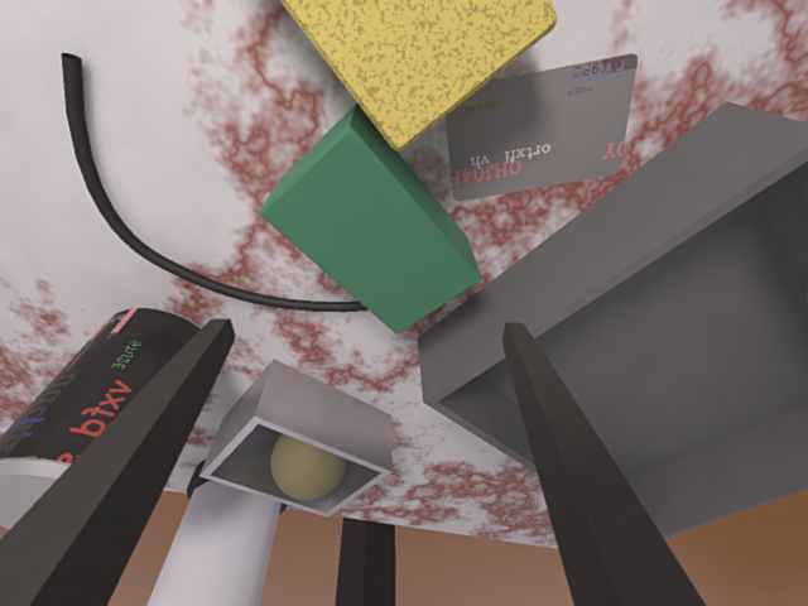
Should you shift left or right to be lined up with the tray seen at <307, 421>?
Left
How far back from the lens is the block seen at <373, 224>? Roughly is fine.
7 inches
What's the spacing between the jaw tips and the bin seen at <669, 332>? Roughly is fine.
9 inches
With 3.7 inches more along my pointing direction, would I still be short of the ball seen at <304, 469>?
No
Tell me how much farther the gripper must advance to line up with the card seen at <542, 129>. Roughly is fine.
4 inches
